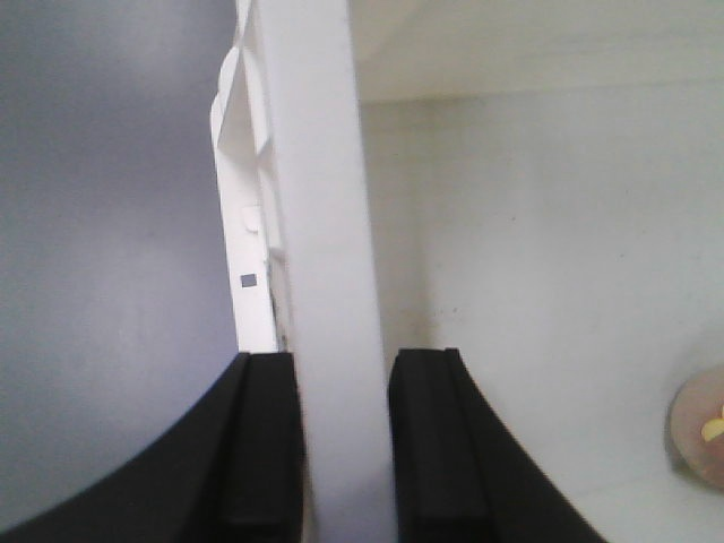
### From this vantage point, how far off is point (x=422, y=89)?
12.2 in

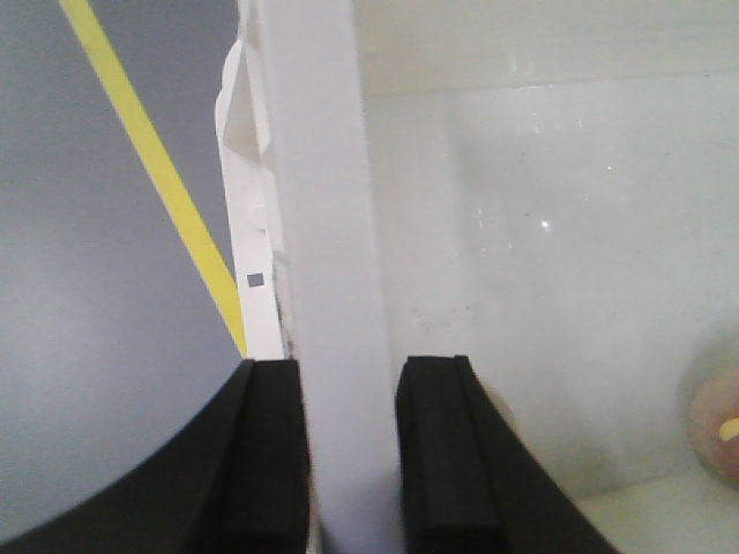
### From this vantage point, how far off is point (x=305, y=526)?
2.9 in

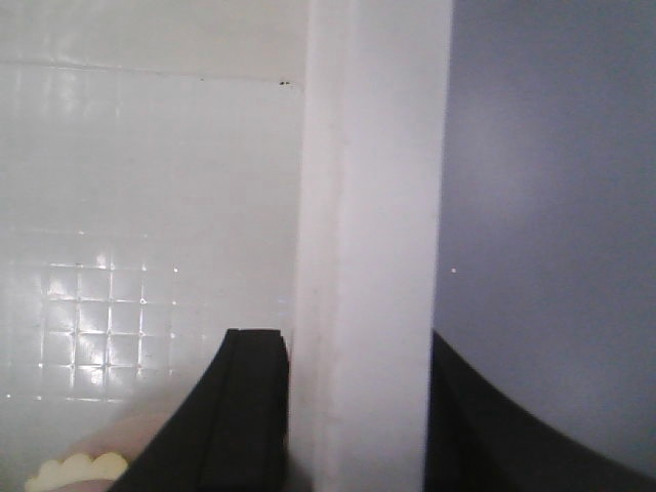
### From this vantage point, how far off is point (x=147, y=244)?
11.1 in

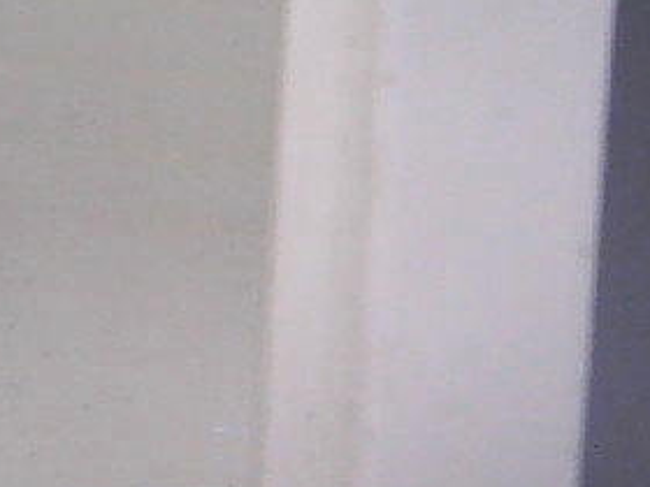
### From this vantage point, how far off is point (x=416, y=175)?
2.8 in

